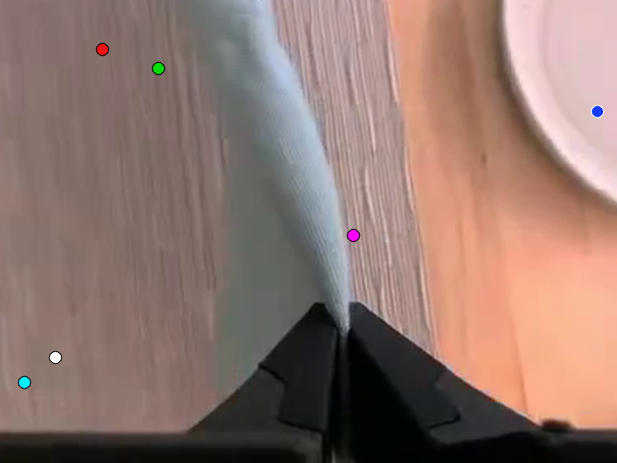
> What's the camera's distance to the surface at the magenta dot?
10.0 inches
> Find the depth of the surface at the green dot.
9.9 inches
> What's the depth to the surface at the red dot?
9.9 inches
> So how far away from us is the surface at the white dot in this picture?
9.3 inches
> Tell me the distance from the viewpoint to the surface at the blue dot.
10.5 inches
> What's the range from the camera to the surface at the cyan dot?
9.2 inches
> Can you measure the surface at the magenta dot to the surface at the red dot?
6.1 inches
